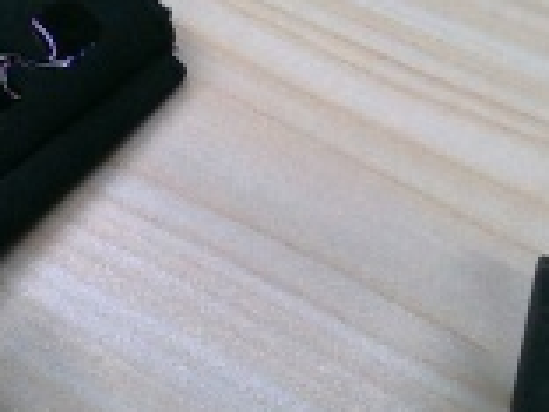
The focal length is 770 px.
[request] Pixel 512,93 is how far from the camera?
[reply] about 14.0 centimeters
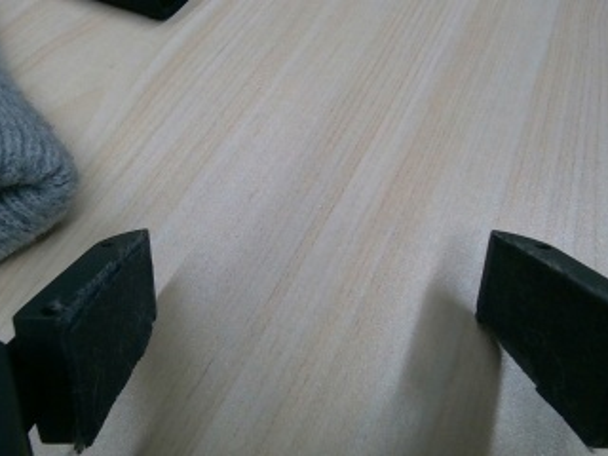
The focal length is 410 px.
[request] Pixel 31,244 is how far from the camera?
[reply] about 10.9 centimeters
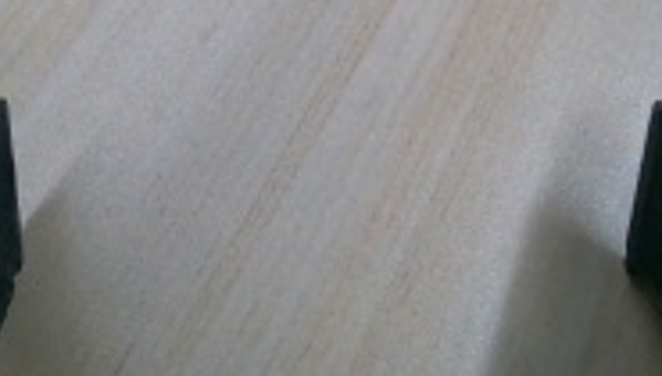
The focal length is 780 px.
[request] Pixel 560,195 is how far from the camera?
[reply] about 11.4 centimeters
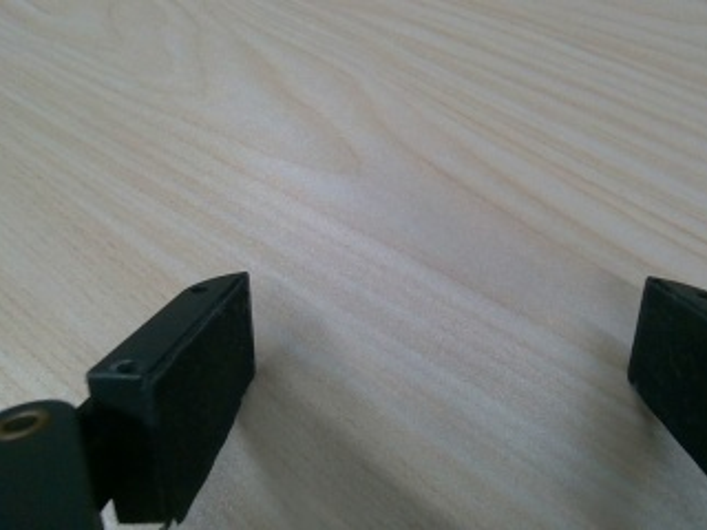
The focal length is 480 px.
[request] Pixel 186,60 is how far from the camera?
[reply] about 15.5 centimeters
